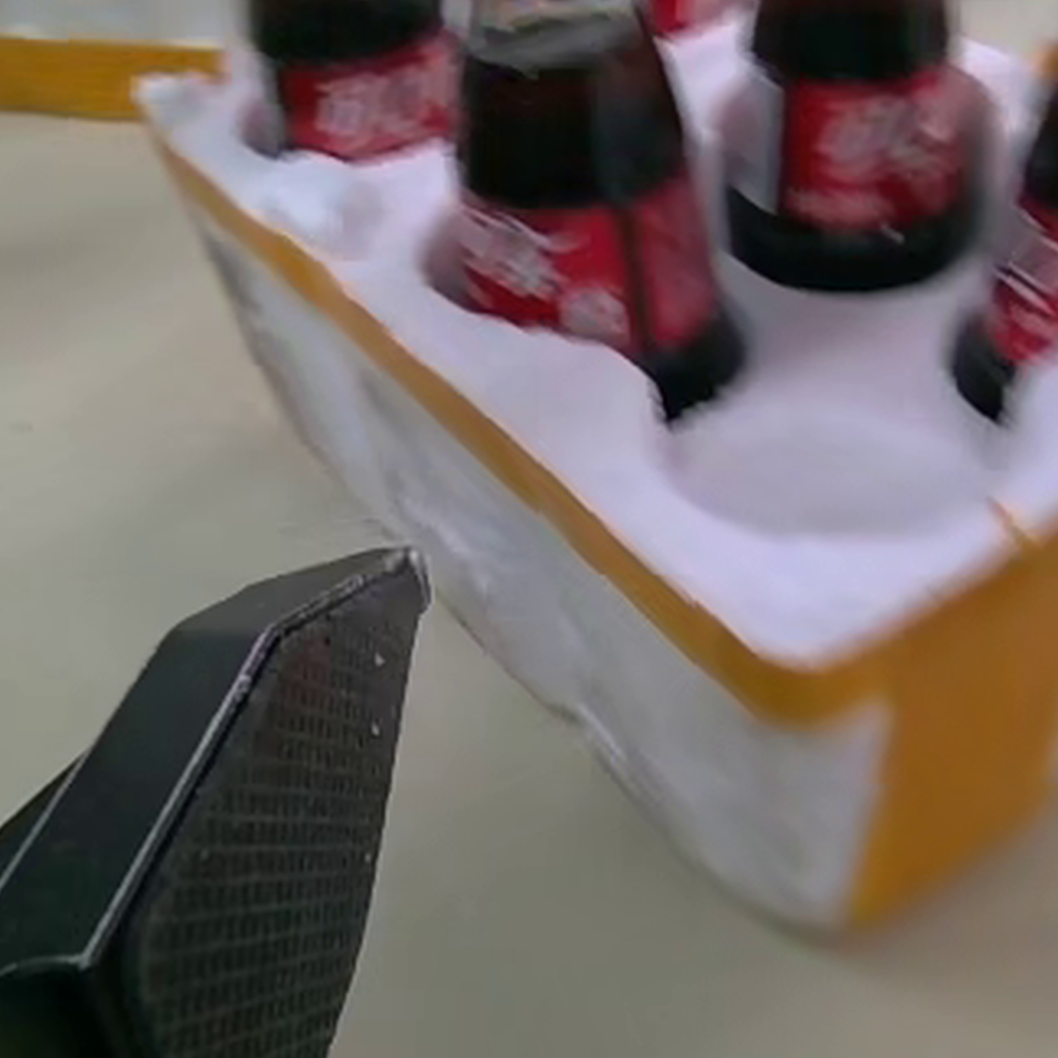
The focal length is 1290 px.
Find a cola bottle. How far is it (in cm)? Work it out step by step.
Pixel: (582, 236)
Opposite edges: (462, 123), (668, 72)
Span in the image = sqrt((668 - 462)^2 + (123 - 72)^2) = 212 px
Real span ≈ 3.9 cm
Depth = focal length * real span / span in the image = 1290 * 3.9 / 212 = 23.7 cm
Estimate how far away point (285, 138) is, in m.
0.300
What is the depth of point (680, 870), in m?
0.268
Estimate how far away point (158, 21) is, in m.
0.508
